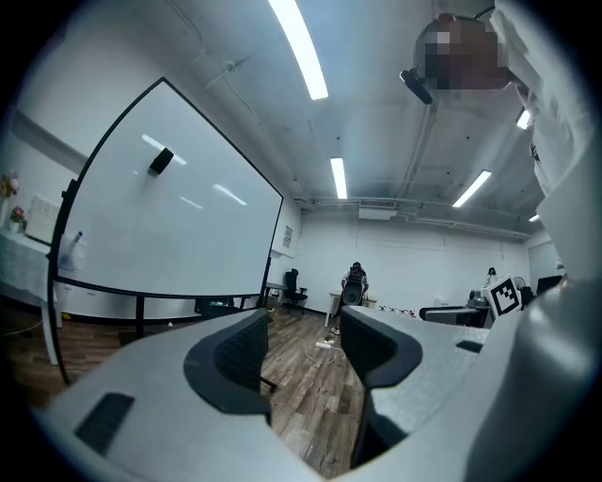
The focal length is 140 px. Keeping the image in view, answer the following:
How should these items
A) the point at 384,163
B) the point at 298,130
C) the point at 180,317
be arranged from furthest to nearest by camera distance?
1. the point at 384,163
2. the point at 298,130
3. the point at 180,317

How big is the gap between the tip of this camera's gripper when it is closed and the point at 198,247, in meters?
0.753

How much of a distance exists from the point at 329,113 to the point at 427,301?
4933 mm

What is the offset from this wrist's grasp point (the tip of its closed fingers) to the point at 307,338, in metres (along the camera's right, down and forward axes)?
(0.064, 1.650, 2.080)

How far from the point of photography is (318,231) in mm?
4595

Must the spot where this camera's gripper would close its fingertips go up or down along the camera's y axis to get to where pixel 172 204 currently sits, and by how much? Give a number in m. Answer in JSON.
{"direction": "up", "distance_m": 0.210}

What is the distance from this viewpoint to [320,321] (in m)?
3.186

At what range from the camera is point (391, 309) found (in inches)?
128.95

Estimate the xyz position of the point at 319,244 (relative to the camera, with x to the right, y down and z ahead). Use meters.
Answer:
(0.516, 0.125, 4.456)

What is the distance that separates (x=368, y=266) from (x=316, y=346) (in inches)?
104.75

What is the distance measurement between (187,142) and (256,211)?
2.069 ft

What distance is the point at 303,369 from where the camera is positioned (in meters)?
1.327

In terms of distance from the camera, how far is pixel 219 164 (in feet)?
2.244

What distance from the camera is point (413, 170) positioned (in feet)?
8.123

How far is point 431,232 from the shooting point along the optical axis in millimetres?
3417

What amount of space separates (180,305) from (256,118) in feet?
9.586

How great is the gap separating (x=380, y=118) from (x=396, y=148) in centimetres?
72.7

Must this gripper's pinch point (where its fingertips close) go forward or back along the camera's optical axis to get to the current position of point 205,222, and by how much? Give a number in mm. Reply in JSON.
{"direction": "forward", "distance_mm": 551}

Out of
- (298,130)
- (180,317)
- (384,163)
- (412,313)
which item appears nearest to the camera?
(180,317)

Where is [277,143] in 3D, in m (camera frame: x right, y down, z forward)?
(-0.491, -1.836, 2.379)

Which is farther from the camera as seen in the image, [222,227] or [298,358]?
[298,358]

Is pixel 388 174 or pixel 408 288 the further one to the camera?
pixel 408 288

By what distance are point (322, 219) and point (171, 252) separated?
439.1cm

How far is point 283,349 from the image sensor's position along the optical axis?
5.594 ft

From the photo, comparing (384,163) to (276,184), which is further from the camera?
(276,184)

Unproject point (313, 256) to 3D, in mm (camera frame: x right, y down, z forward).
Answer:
(335, 506, 4405)

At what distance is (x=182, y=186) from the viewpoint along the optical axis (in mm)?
520
